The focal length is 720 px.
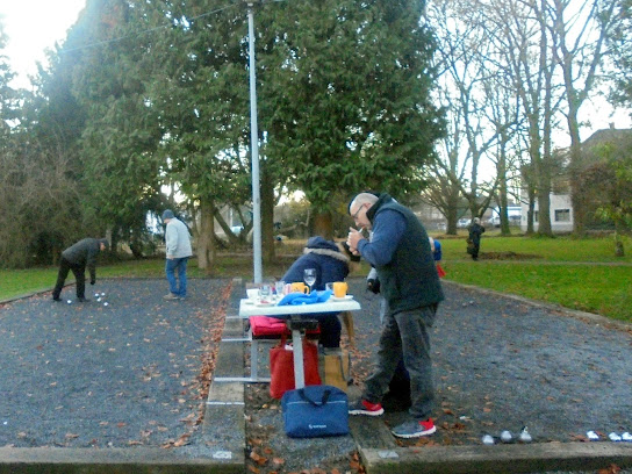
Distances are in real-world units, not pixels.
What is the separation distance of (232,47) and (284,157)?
153 inches

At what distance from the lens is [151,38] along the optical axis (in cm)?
2239

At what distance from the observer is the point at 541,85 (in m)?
33.1

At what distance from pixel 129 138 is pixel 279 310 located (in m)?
17.4

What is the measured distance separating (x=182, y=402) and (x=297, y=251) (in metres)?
28.9

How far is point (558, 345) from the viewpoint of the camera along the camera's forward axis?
9223 mm

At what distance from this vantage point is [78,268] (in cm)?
1427

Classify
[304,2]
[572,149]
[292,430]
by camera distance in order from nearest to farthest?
[292,430] < [304,2] < [572,149]

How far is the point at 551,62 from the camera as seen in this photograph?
3313 centimetres

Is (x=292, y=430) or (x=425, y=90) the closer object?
(x=292, y=430)

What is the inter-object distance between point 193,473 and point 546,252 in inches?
1158

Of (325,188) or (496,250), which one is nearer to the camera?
(325,188)

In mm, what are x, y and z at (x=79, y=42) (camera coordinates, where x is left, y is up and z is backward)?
(9083, 7476, -27586)

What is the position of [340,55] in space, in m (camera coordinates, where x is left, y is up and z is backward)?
(-0.70, 5.07, -20.20)

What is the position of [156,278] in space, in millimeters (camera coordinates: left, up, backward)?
(4858, -1254, -21790)

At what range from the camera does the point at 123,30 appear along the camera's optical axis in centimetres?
2279

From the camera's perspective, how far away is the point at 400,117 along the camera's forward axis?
837 inches

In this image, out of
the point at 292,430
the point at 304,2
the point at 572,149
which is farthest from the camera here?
the point at 572,149

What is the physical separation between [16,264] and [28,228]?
1.51 metres

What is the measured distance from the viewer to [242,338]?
9.21 m

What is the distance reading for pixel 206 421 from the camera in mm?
5565

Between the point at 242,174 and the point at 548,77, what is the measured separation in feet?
59.6

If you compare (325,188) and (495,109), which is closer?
(325,188)
